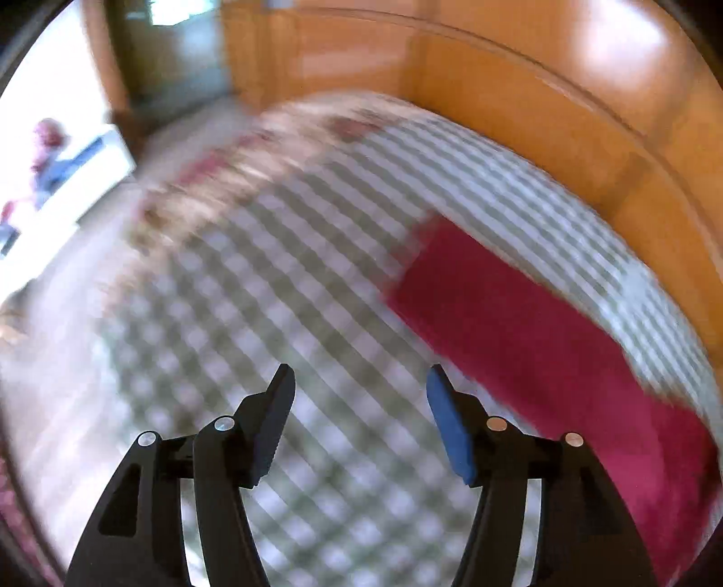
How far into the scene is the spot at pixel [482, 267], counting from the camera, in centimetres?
Approximately 21.0 centimetres.
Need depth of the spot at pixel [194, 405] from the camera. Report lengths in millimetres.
Approximately 145 millimetres.
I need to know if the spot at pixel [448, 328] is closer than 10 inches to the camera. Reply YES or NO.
YES.
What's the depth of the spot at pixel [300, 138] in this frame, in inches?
Approximately 10.7 inches.
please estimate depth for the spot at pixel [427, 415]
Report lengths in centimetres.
Approximately 15.9 centimetres.
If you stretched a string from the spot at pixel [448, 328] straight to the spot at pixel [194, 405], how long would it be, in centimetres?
Approximately 17.7 centimetres.
